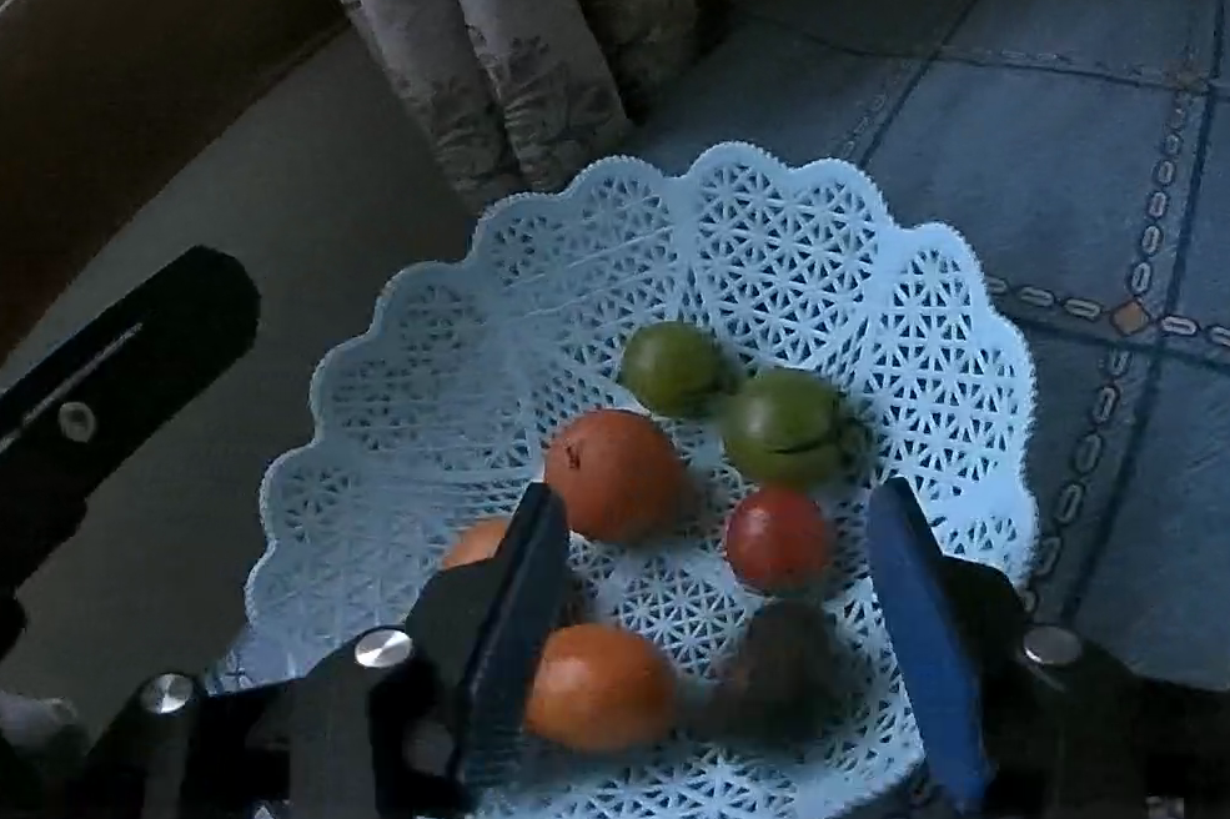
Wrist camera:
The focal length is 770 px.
**Question:** I'm about to grab the red fruit near 776,536. How wide is it? Answer in a sentence.
**Answer:** The red fruit near 776,536 is roughly 0.026 meters across.

**Question:** Give me the depth of the red fruit near 776,536. Answer in a sentence.
**Answer:** From where the picture was taken, the red fruit near 776,536 is about 0.182 meters away.

**Question:** Along the viewing direction, how far away is the green fruit near 672,366? Answer in a sentence.
**Answer:** Along the camera's viewing axis, the green fruit near 672,366 is 0.229 meters out.

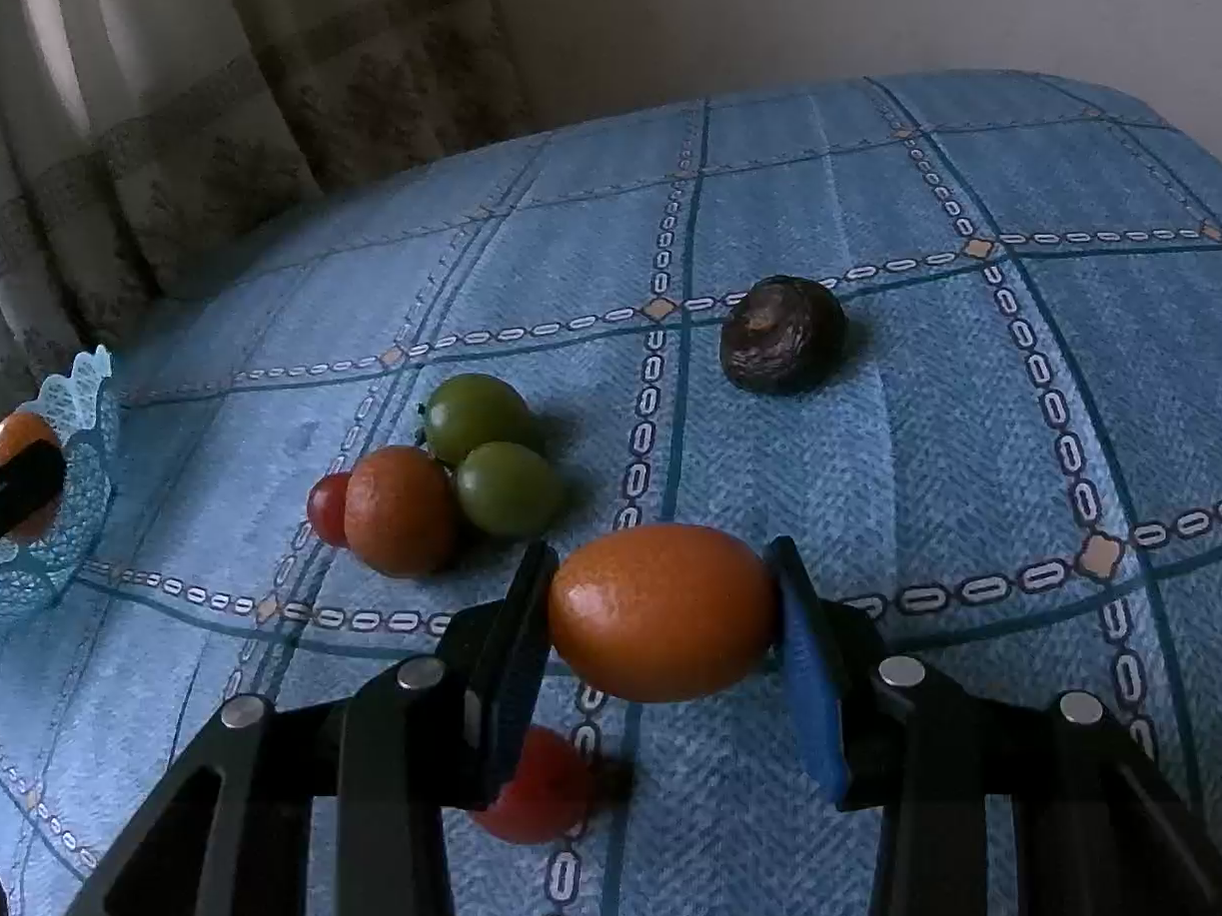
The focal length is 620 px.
**Question:** I'm about to grab the dark round fruit near 785,328. How wide is it? Answer in a sentence.
**Answer:** The dark round fruit near 785,328 is roughly 0.040 meters across.

**Question:** Give me the depth of the green fruit near 508,489. Answer in a sentence.
**Answer:** From where the picture was taken, the green fruit near 508,489 is about 0.163 meters away.

**Question:** Along the viewing direction, how far away is the egg-shaped orange near 657,611? Answer in a sentence.
**Answer:** Along the camera's viewing axis, the egg-shaped orange near 657,611 is 0.094 meters out.

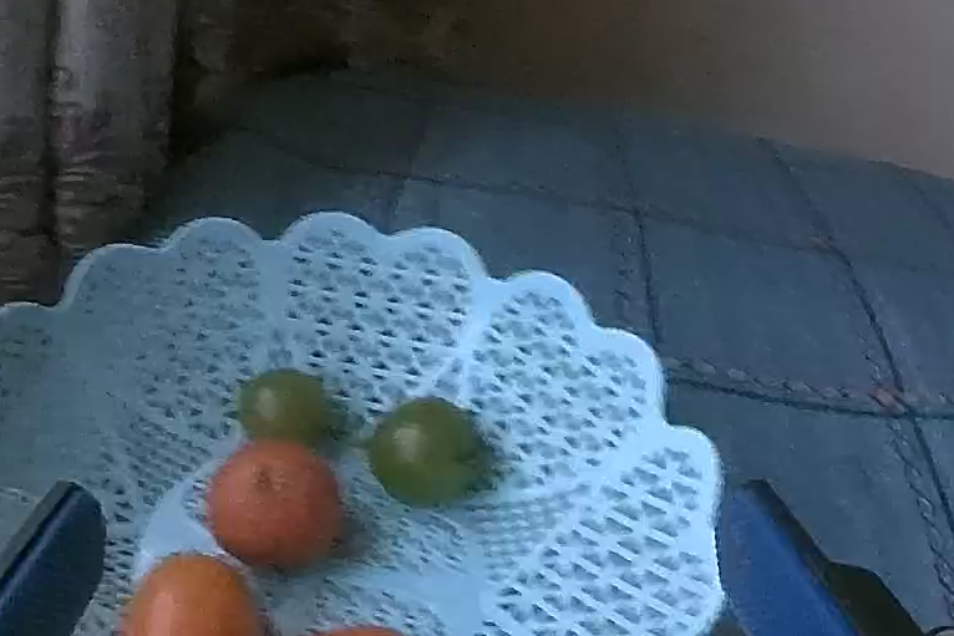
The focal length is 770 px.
**Question:** I'm about to grab the orange fruit near 270,503. How wide is it? Answer in a sentence.
**Answer:** The orange fruit near 270,503 is roughly 0.037 meters across.

**Question:** Give me the depth of the blue checked cloth near 879,340. Answer in a sentence.
**Answer:** From where the picture was taken, the blue checked cloth near 879,340 is about 0.330 meters away.

**Question:** Along the viewing direction, how far away is the orange fruit near 270,503? Answer in a sentence.
**Answer:** Along the camera's viewing axis, the orange fruit near 270,503 is 0.196 meters out.

